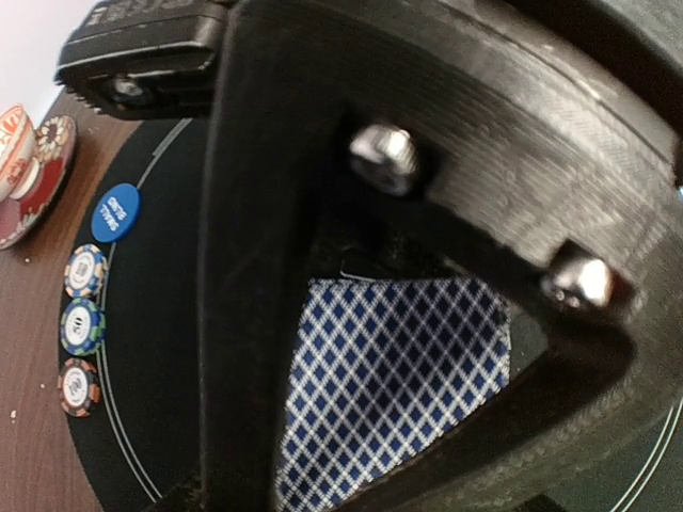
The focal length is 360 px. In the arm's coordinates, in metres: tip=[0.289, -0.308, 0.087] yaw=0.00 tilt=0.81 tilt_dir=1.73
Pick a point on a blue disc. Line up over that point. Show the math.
Blue disc: at (114, 216)
Where the gripper would land: (355, 453)
Gap right in the picture ~ -0.189 m
Gap up in the picture ~ 0.131 m
Picture right, in the arm's axes = (cos(yaw), sin(yaw)) = (cos(0.00), sin(0.00)) = (1.000, 0.000)
Picture up, in the arm's axes = (-sin(yaw), cos(yaw)) = (0.000, 1.000)
Move = gap right * picture right + gap up * picture up = -0.189 * (1.000, 0.000) + 0.131 * (0.000, 1.000) = (-0.189, 0.131) m
New position = tip + move = (0.289, -0.308) + (-0.189, 0.131) = (0.100, -0.177) m
Distance to move = sqrt((-0.189)**2 + 0.131**2) = 0.230 m
Lined up before moving (within 0.02 m)? 0.230 >= 0.02, so no
